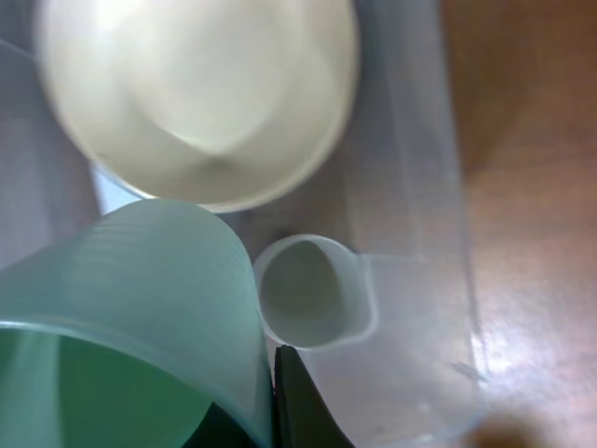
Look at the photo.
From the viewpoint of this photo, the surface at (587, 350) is 42.0 centimetres away.
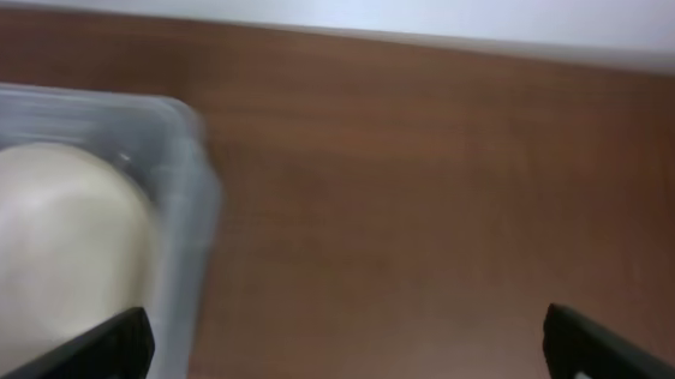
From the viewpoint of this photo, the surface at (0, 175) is 32.6 centimetres away.
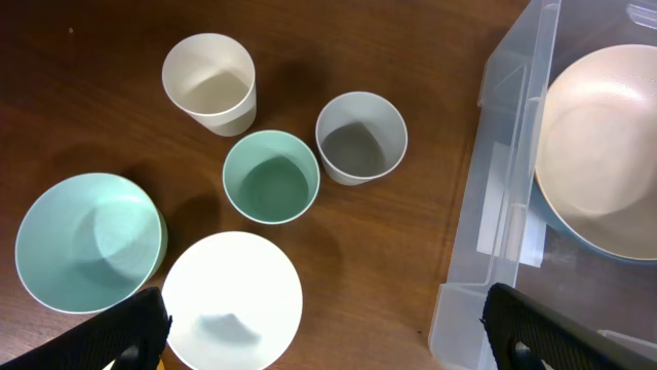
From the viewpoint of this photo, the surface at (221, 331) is 31.7 centimetres away.
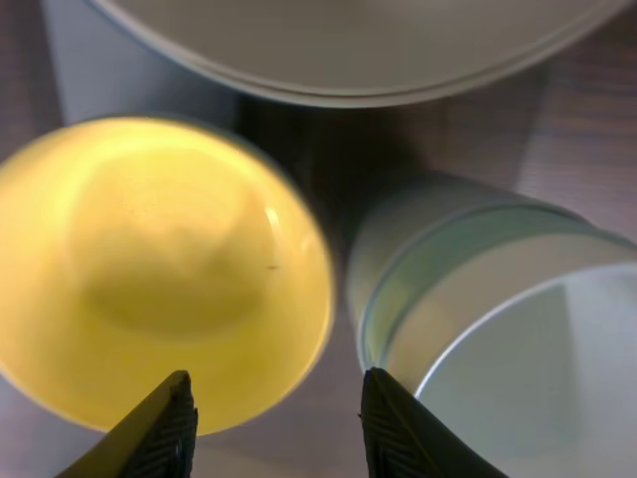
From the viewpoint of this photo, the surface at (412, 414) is 7.2 centimetres away.
